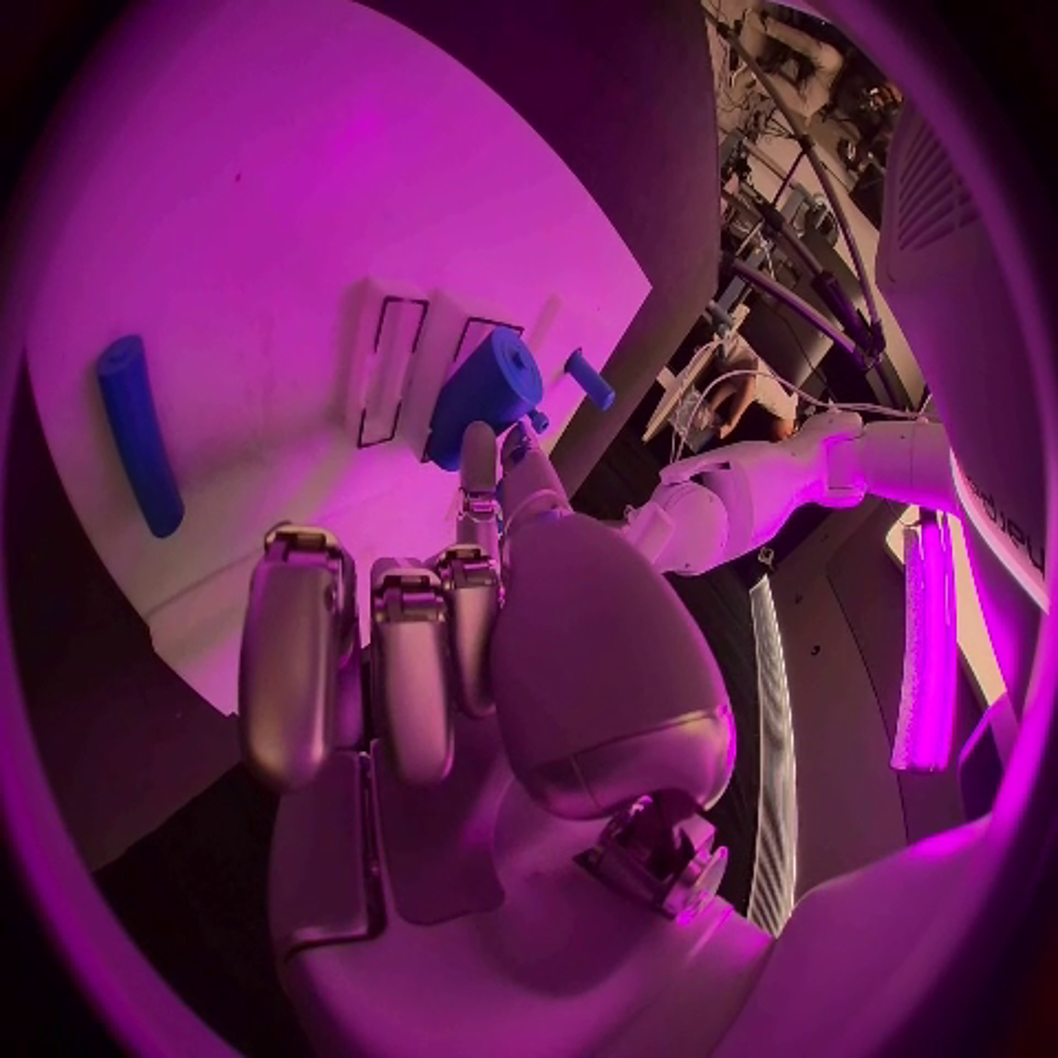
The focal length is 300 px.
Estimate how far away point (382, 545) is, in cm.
20.6
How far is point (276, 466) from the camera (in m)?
0.095
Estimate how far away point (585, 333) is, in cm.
21.6
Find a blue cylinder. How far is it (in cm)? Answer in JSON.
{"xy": [501, 380], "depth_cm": 11.2}
